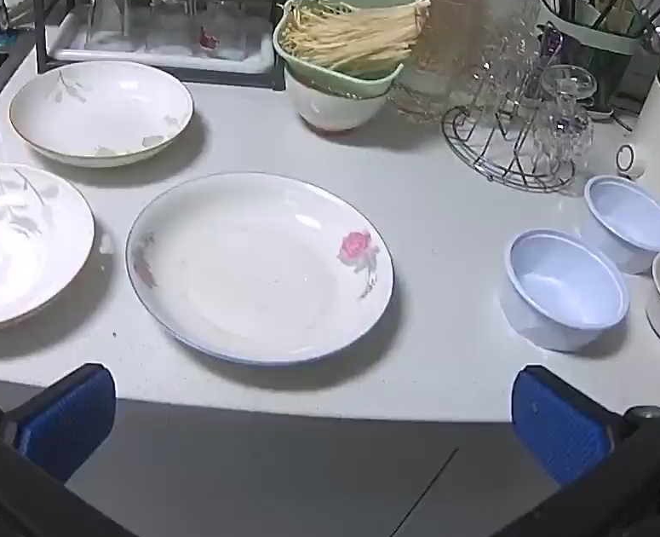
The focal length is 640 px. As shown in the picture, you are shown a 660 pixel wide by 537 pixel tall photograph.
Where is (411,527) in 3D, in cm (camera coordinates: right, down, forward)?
(8.2, 25.8, 59.9)

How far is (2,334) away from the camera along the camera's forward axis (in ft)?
1.368

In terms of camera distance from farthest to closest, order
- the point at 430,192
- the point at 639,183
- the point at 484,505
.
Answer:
1. the point at 639,183
2. the point at 430,192
3. the point at 484,505

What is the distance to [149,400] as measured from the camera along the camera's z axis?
41.0cm

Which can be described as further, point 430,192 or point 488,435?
point 430,192

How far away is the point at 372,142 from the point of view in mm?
682

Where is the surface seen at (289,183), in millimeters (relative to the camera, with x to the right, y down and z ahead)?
(-34, -72, 544)

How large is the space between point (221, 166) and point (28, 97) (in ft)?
0.711

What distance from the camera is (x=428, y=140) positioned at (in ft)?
2.321

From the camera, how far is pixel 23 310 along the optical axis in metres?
0.413

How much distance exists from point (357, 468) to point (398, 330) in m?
0.114

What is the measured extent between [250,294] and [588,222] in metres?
0.348

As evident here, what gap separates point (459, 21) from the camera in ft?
2.181

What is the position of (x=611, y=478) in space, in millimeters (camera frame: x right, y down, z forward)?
(39, 30, 80)

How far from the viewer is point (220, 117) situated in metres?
0.665

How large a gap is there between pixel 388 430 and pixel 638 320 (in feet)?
0.921

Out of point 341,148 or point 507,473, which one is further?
point 341,148

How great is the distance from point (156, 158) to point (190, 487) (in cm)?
30.7

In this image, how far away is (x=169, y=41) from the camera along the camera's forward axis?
2.382ft

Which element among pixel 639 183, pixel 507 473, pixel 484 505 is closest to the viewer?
pixel 507 473

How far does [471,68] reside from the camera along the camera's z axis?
705mm

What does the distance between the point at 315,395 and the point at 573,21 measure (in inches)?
23.40

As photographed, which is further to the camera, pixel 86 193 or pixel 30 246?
pixel 86 193
